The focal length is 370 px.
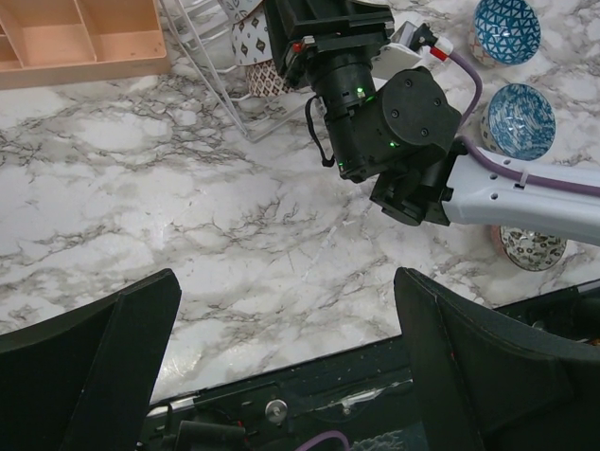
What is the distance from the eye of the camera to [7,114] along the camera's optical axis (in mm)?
465

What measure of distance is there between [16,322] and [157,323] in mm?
441

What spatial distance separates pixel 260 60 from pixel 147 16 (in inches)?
7.72

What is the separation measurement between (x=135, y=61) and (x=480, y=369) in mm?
515

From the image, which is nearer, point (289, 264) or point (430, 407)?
point (430, 407)

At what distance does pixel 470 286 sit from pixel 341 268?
21.3 cm

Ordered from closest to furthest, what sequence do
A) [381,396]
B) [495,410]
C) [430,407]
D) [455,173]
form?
[495,410] < [430,407] < [455,173] < [381,396]

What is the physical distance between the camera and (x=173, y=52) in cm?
51.3

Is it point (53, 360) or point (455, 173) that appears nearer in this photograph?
point (53, 360)

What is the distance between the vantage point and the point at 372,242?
1.786 ft

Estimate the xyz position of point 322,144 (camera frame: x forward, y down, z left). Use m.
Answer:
(0.542, -0.118, -0.033)

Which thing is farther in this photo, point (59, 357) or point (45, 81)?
point (45, 81)

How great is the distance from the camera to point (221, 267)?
499 mm

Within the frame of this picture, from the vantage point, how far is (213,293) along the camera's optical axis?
49.4 centimetres

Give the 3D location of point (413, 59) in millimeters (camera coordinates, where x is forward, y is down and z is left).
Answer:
(384, -173, -118)

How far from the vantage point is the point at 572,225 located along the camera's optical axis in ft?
0.936

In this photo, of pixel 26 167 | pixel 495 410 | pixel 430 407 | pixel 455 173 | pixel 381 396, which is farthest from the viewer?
pixel 381 396

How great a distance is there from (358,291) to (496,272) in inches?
9.20

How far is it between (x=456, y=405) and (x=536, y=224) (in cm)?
26.9

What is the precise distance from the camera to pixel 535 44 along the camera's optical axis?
22.34 inches

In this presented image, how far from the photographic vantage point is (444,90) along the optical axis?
1.939 feet

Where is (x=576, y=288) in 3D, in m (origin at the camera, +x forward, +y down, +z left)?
(0.605, 0.105, -0.462)

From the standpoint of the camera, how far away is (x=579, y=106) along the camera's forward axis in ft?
2.108
